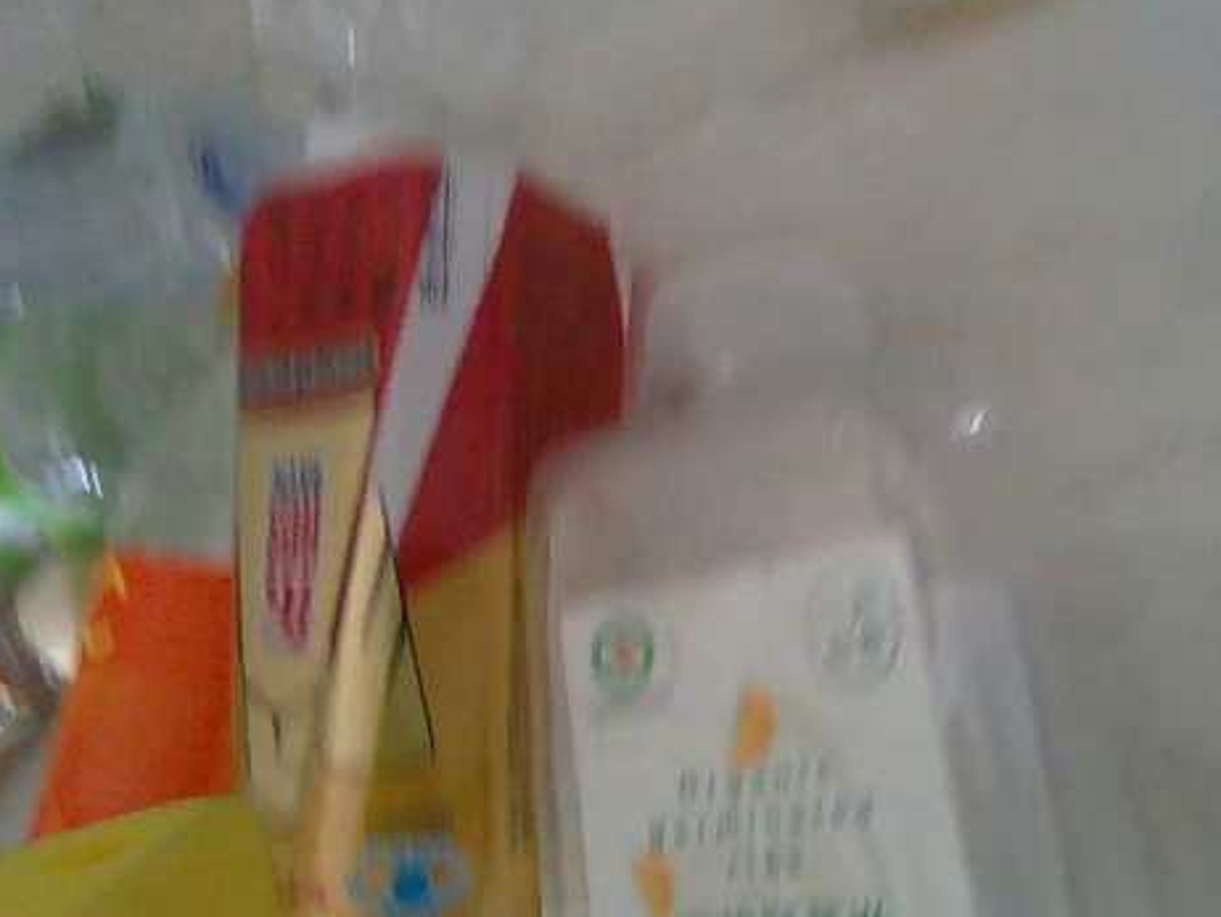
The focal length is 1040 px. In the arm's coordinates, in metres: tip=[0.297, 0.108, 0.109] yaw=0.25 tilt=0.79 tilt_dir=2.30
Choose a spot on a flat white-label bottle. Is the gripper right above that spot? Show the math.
Flat white-label bottle: at (780, 823)
Spot straight below the gripper: (948, 796)
Error right in the picture ≈ -0.025 m
Error up in the picture ≈ -0.004 m
Picture right, in the arm's axes = (cos(yaw), sin(yaw)) = (cos(0.25), sin(0.25)) = (0.969, 0.247)
Picture up, in the arm's axes = (-sin(yaw), cos(yaw)) = (-0.247, 0.969)
Move = error right × picture right + error up × picture up = -0.025 × (0.969, 0.247) + (-0.004) × (-0.247, 0.969) = (-0.023, -0.010) m
New position = tip + move = (0.297, 0.108) + (-0.023, -0.010) = (0.274, 0.098) m
Length of the move = √((-0.023)² + (-0.010)²) = 0.025 m
Lined up (within 0.02 m)? 0.025 ≥ 0.02, so no
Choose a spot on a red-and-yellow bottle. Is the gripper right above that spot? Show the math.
Red-and-yellow bottle: at (384, 558)
Spot straight below the gripper: (948, 796)
Error right in the picture ≈ -0.094 m
Error up in the picture ≈ 0.036 m
Picture right, in the arm's axes = (cos(yaw), sin(yaw)) = (cos(0.25), sin(0.25)) = (0.969, 0.247)
Picture up, in the arm's axes = (-sin(yaw), cos(yaw)) = (-0.247, 0.969)
Move = error right × picture right + error up × picture up = -0.094 × (0.969, 0.247) + 0.036 × (-0.247, 0.969) = (-0.100, 0.012) m
New position = tip + move = (0.297, 0.108) + (-0.100, 0.012) = (0.197, 0.120) m
Length of the move = √((-0.100)² + 0.012²) = 0.101 m
Lined up (within 0.02 m)? 0.101 ≥ 0.02, so no
